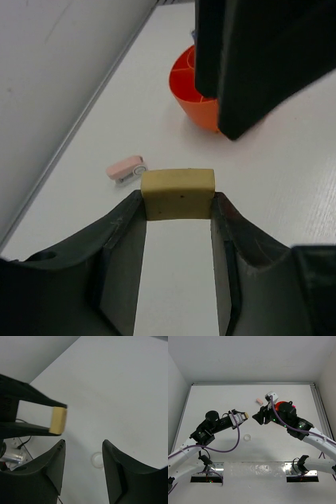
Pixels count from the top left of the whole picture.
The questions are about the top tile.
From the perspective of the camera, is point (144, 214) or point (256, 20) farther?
point (144, 214)

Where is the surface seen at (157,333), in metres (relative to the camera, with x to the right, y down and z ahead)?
(-0.014, 0.217, 0.409)

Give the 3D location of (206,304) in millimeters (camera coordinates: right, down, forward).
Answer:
(50, 176, 399)

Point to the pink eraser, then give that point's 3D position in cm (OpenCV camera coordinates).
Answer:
[125,169], at (-7.2, 0.2, 53.9)

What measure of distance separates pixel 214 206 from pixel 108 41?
789mm

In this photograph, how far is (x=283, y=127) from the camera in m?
0.474

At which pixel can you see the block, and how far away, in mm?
(177, 193), 129 mm

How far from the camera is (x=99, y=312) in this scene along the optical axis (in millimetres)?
75

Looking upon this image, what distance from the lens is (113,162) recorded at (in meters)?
0.607

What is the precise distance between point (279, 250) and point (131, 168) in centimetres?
47.5

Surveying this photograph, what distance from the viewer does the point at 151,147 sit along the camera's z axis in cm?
58.2

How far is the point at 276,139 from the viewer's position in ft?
1.542

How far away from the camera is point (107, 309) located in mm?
82

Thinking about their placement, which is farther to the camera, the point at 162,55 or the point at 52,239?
the point at 162,55

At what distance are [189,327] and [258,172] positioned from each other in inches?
9.14

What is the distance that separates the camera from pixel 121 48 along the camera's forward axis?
847 mm

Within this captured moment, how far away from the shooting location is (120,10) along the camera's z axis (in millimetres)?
822

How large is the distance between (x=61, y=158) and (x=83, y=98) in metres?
0.185

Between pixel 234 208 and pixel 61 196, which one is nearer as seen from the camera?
pixel 234 208
